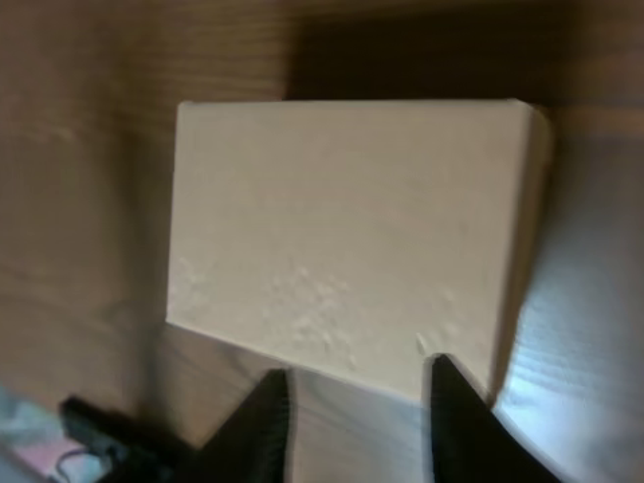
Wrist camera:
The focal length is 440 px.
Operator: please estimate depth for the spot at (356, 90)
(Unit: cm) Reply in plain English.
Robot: The image puts the spot at (356, 90) at a depth of 30.7 centimetres.
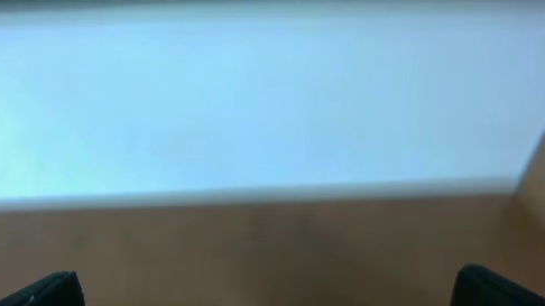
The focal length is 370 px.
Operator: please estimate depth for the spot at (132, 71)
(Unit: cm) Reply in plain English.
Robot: The image puts the spot at (132, 71) at a depth of 57.5 centimetres.
